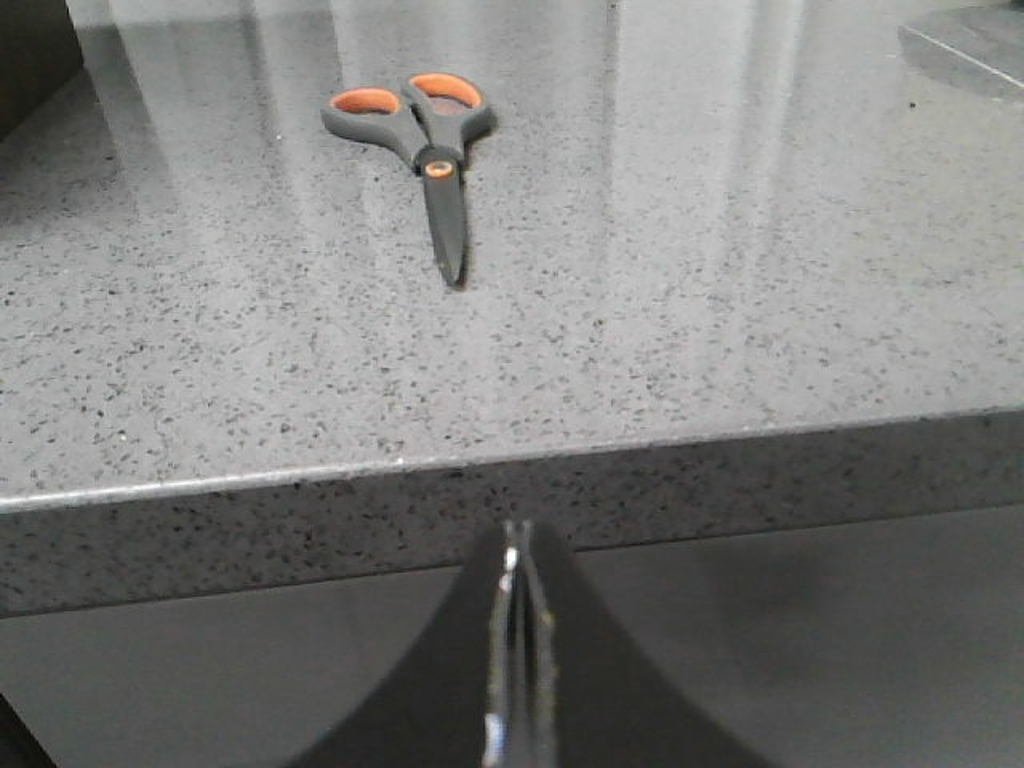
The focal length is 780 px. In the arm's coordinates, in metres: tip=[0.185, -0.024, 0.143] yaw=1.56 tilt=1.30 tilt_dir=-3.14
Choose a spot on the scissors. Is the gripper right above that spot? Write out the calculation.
Scissors: at (428, 120)
Spot straight below the gripper: (536, 726)
Gap right in the image ≈ -0.038 m
Gap up in the image ≈ 0.280 m
Image right, in the arm's axes = (cos(yaw), sin(yaw)) = (cos(1.56), sin(1.56)) = (0.011, 1.000)
Image up, in the arm's axes = (-sin(yaw), cos(yaw)) = (-1.000, 0.011)
Move = gap right × image right + gap up × image up = -0.038 × (0.011, 1.000) + 0.280 × (-1.000, 0.011) = (-0.280, -0.035) m
New position = tip + move = (0.185, -0.024) + (-0.280, -0.035) = (-0.095, -0.059) m
Distance to move = √((-0.280)² + (-0.035)²) = 0.282 m
Lined up (within 0.02 m)? 0.282 ≥ 0.02, so no
